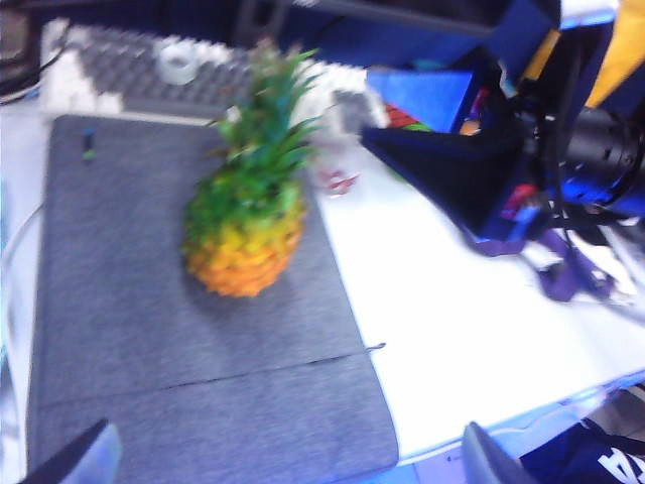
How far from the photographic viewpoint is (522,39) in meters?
0.844

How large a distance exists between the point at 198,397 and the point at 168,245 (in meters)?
0.152

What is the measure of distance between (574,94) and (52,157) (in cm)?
45.5

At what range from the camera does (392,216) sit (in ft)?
2.050

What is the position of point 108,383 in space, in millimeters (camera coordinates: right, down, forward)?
(-169, 106, 348)

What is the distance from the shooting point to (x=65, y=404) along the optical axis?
32.9 centimetres

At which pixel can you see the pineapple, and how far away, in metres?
(246,226), 0.359 metres

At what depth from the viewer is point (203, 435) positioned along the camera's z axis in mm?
349

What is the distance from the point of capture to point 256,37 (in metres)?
0.644

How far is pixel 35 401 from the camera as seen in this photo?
0.325m

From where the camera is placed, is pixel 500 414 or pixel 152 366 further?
pixel 500 414

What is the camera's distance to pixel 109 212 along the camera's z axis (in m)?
0.440

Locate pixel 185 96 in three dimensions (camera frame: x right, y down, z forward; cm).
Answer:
(-17.6, -17.8, 55.6)

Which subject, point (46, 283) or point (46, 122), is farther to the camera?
point (46, 122)

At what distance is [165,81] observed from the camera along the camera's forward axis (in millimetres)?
555

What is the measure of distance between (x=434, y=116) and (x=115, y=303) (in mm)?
298

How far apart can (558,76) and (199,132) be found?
40.4 centimetres
